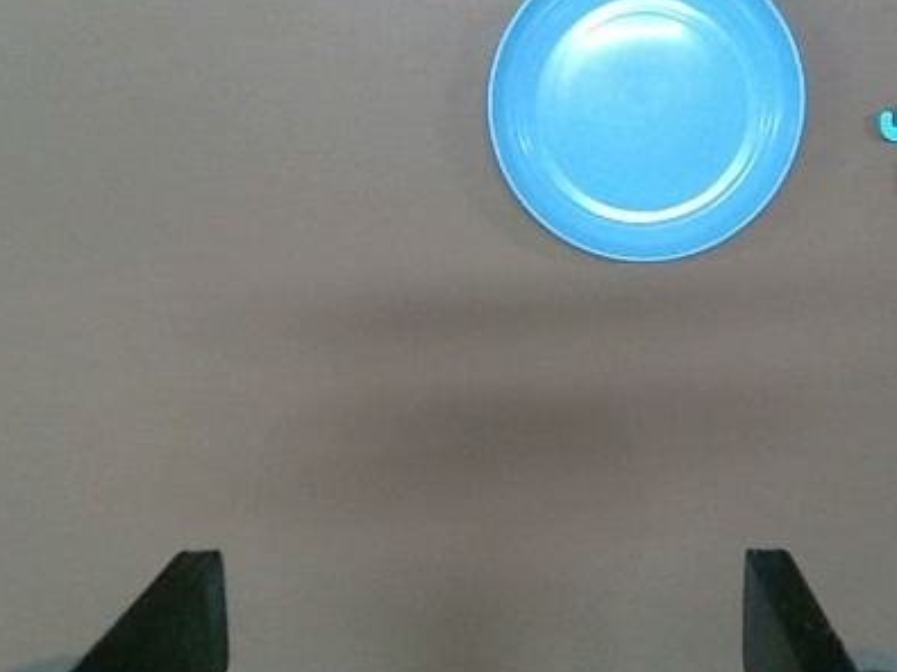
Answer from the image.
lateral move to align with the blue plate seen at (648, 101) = 8 cm right
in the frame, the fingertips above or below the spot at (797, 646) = above
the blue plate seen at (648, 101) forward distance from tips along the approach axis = 41 cm
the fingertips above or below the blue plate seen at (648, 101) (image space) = below
